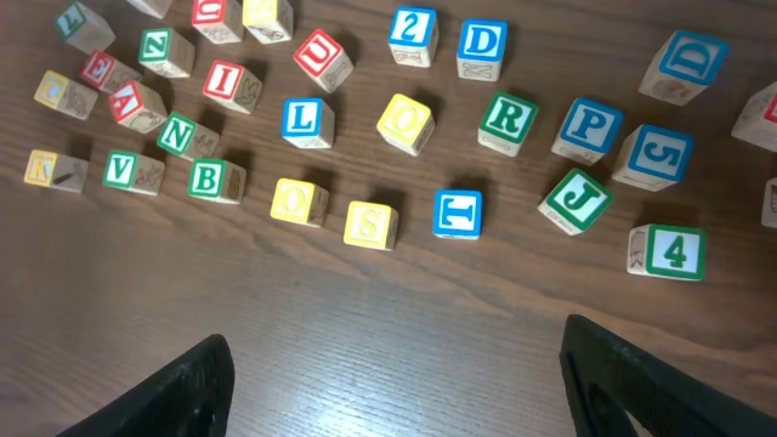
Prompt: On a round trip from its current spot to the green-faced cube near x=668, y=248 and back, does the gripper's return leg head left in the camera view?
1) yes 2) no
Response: 1)

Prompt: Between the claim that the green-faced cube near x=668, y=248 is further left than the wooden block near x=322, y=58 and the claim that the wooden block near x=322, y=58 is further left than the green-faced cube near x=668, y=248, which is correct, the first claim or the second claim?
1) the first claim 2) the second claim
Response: 2)

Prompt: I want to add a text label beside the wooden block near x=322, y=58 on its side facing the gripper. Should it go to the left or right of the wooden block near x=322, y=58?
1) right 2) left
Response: 1)

